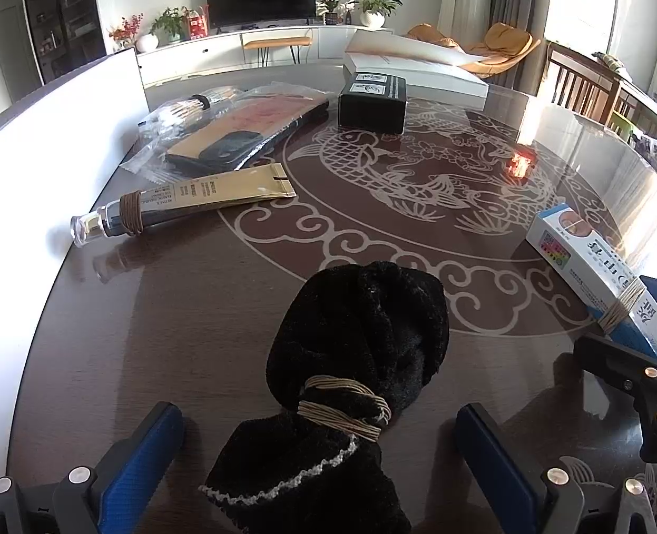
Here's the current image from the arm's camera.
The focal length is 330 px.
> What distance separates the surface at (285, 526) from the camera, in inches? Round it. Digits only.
2
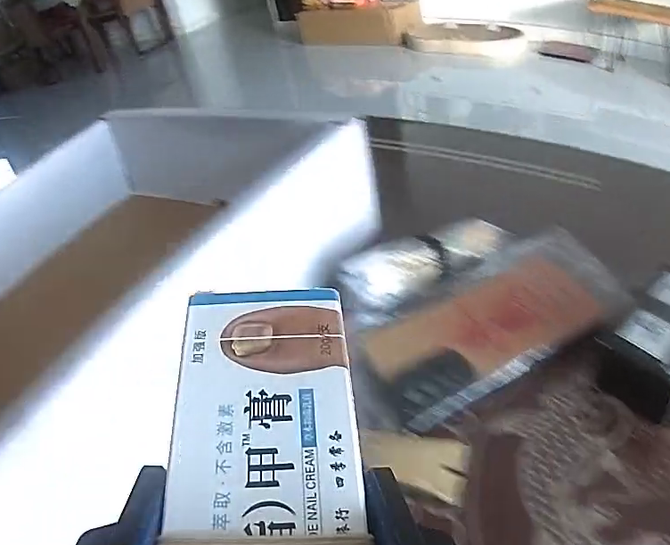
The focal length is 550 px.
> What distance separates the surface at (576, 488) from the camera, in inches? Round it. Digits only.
10
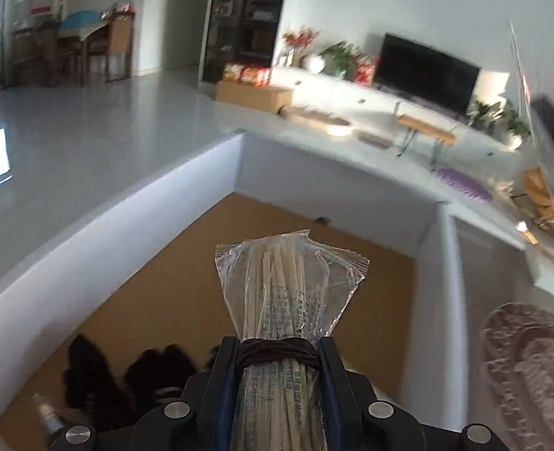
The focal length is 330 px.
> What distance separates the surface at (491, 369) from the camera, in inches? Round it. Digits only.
12
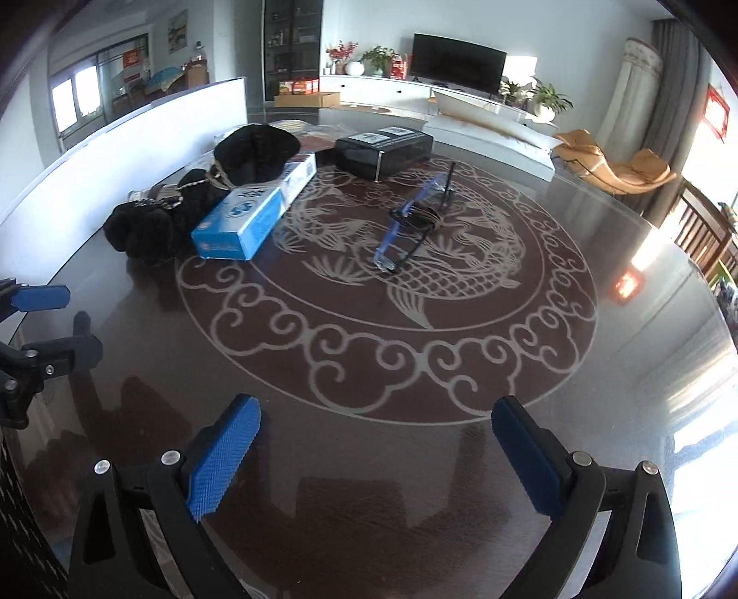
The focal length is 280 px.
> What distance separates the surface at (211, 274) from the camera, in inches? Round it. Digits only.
6
